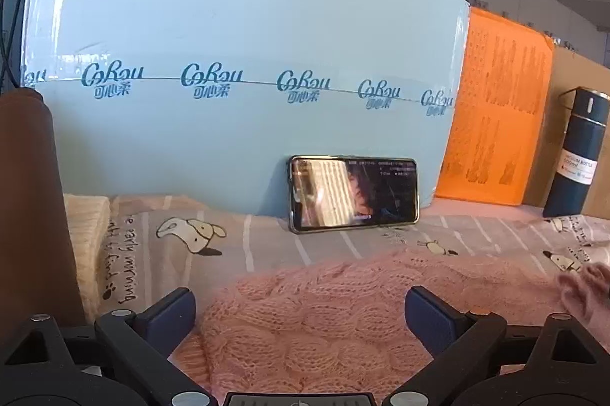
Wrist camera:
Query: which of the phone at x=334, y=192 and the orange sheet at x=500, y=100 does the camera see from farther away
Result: orange sheet
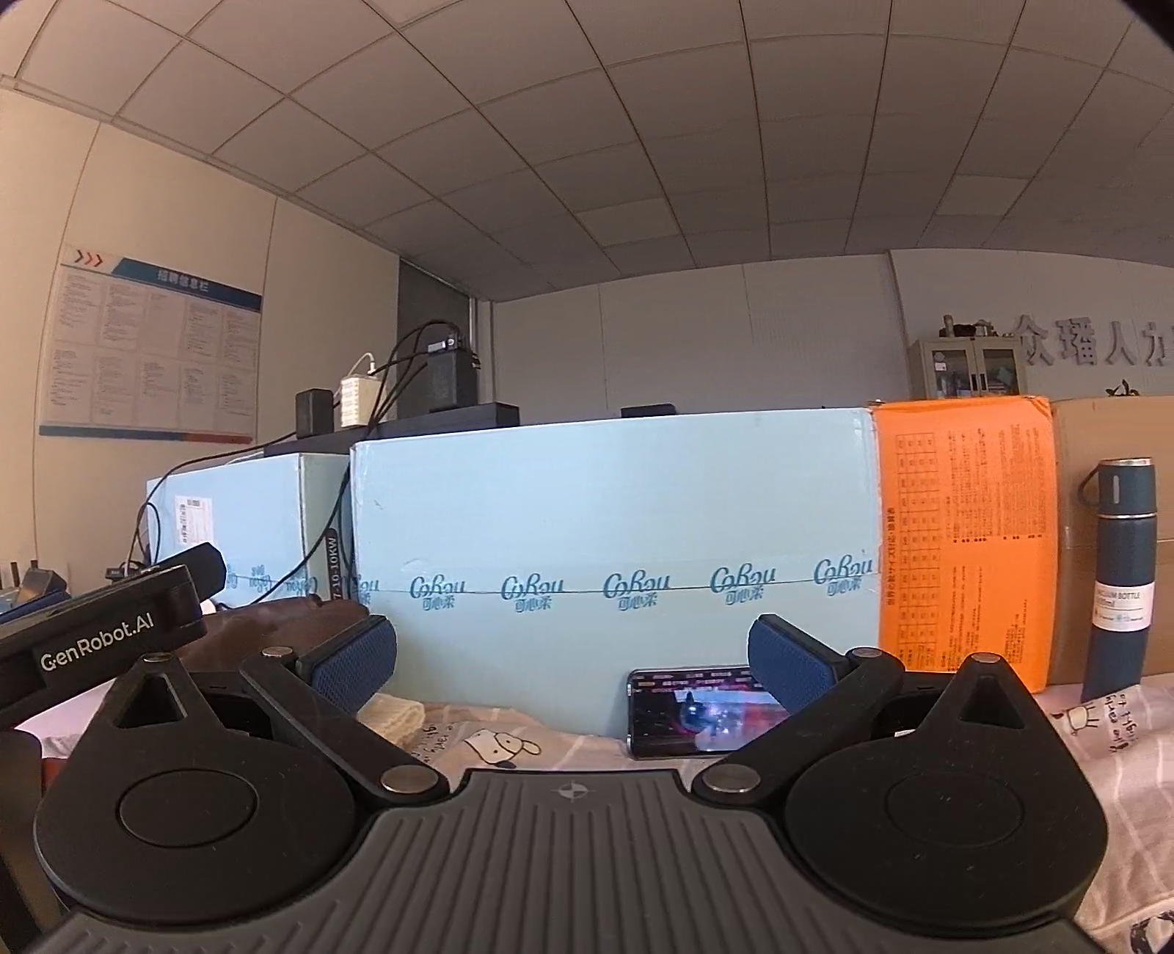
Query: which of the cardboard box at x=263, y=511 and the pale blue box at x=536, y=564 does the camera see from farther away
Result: cardboard box
